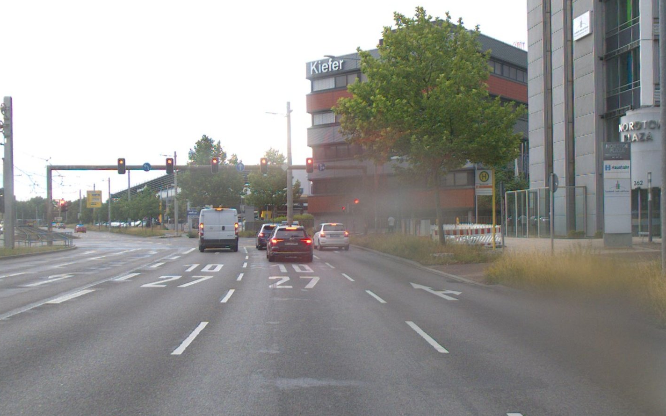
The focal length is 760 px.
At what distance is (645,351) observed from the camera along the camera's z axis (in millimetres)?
9361

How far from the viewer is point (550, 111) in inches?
2045

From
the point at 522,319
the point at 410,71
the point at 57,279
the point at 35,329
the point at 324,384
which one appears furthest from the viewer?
the point at 410,71

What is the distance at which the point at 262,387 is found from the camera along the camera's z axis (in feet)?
23.7

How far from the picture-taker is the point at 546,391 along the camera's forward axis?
6987 millimetres

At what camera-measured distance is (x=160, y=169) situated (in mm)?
53085

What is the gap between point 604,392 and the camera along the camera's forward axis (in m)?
6.98

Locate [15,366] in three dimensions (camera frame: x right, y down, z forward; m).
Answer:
(-3.37, 1.61, 8.00)

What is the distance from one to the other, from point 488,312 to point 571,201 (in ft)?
124

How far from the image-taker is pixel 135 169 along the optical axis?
52.8m

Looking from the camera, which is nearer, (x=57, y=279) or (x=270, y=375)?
(x=270, y=375)

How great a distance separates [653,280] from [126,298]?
416 inches

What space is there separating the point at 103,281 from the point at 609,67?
121 feet

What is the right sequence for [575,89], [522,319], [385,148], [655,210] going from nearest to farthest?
[522,319]
[385,148]
[655,210]
[575,89]

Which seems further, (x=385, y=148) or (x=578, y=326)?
(x=385, y=148)

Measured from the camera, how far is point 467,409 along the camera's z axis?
631cm

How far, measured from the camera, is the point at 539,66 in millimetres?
52530

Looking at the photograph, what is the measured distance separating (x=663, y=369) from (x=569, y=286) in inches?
276

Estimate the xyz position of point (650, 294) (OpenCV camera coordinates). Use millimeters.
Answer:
(5441, 1416, 12869)

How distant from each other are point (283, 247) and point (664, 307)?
1956 centimetres

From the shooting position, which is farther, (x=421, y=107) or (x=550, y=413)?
(x=421, y=107)

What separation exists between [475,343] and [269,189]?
6697 centimetres

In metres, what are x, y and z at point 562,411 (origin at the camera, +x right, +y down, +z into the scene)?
(1.91, 1.62, 6.24)
